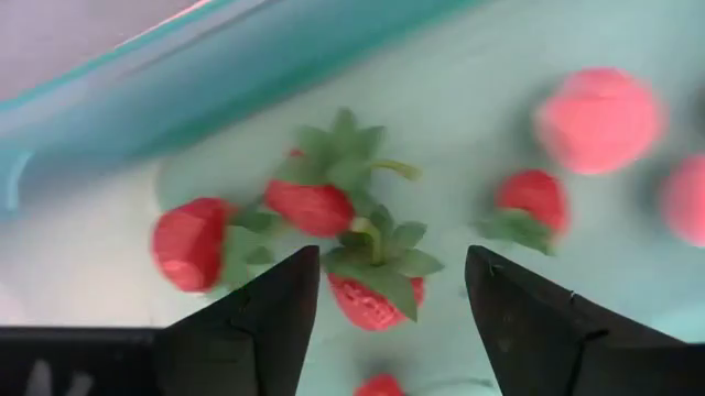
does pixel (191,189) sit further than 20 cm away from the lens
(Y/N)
N
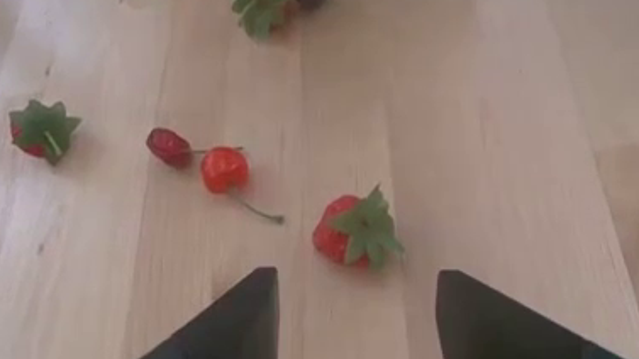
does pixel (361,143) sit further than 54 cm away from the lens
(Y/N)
N
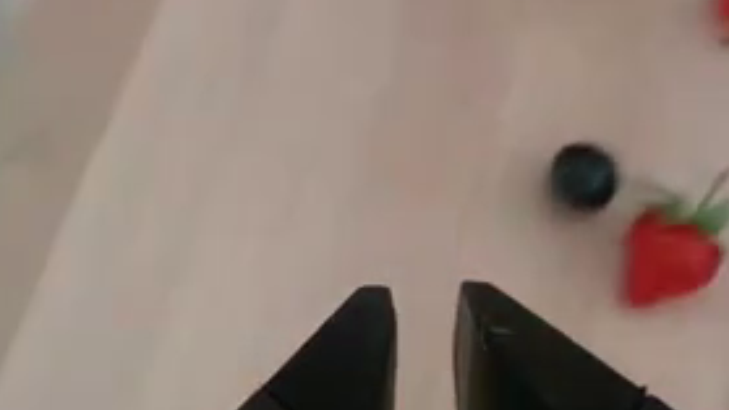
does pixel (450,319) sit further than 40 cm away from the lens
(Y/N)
N
